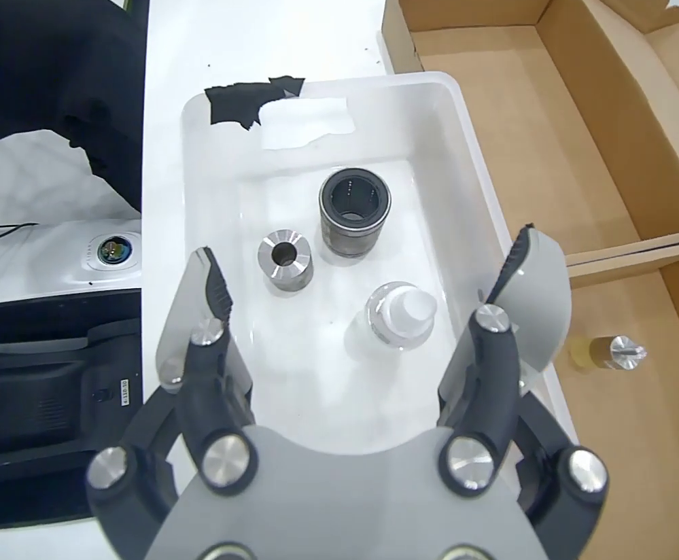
spatial distance the spot at pixel (160, 184) to the tray near (476, 153) (cm)	28
the spot at pixel (237, 259) depth (cm)	29
spatial distance the spot at pixel (355, 88) to the spot at pixel (237, 259) (cm)	17
the tray near (476, 153) distance to camera (cm)	20
sensor-to-spot at pixel (200, 66) distance (cm)	33
closest between the spot at pixel (325, 286) and the spot at pixel (139, 306)	spot at pixel (325, 286)
the spot at pixel (355, 88) camera depth (cm)	21
the spot at pixel (577, 368)–the spot at pixel (200, 66) distance (cm)	47
